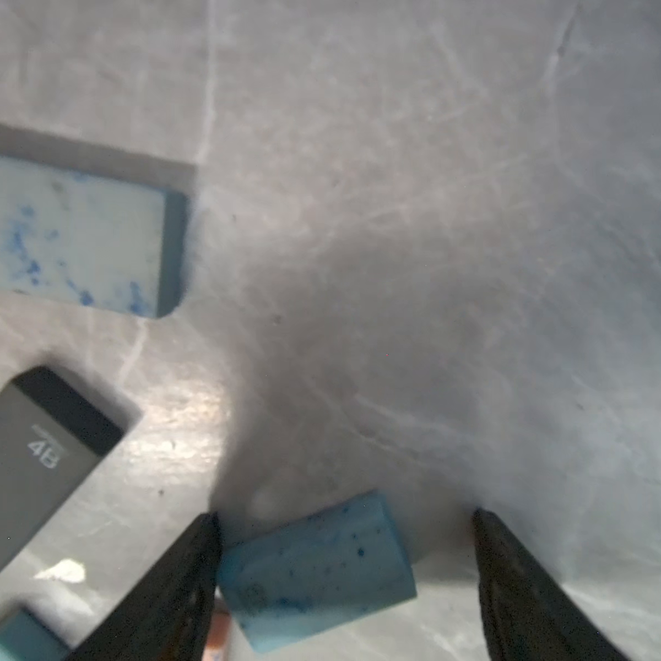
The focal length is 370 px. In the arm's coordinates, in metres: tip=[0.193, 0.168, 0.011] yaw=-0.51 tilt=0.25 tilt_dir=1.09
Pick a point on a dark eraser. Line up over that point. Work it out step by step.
Dark eraser: pixel (14, 469)
Where the gripper would land: (350, 534)
Gap right in the image ≈ -0.075 m
Gap up in the image ≈ 0.022 m
Image right, in the arm's axes = (cos(yaw), sin(yaw)) = (cos(-0.51), sin(-0.51)) = (0.873, -0.488)
Image up, in the arm's axes = (-sin(yaw), cos(yaw)) = (0.488, 0.873)
Move = gap right × image right + gap up × image up = -0.075 × (0.873, -0.488) + 0.022 × (0.488, 0.873) = (-0.055, 0.056) m
Target = tip + move = (0.193, 0.168) + (-0.055, 0.056) = (0.138, 0.224) m
Distance to move = √((-0.055)² + 0.056²) = 0.078 m
Lined up already (within 0.02 m)? 0.078 ≥ 0.02, so no
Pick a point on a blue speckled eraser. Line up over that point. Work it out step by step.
Blue speckled eraser: pixel (317, 572)
Where the gripper would land: (350, 534)
Gap right in the image ≈ -0.008 m
Gap up in the image ≈ -0.004 m
Image right, in the arm's axes = (cos(yaw), sin(yaw)) = (cos(-0.51), sin(-0.51)) = (0.873, -0.488)
Image up, in the arm's axes = (-sin(yaw), cos(yaw)) = (0.488, 0.873)
Move = gap right × image right + gap up × image up = -0.008 × (0.873, -0.488) + (-0.004) × (0.488, 0.873) = (-0.009, 0.000) m
Target = tip + move = (0.193, 0.168) + (-0.009, 0.000) = (0.184, 0.168) m
Distance to move = √((-0.009)² + 0.000²) = 0.009 m
Lined up already (within 0.02 m)? 0.009 < 0.02, so yes
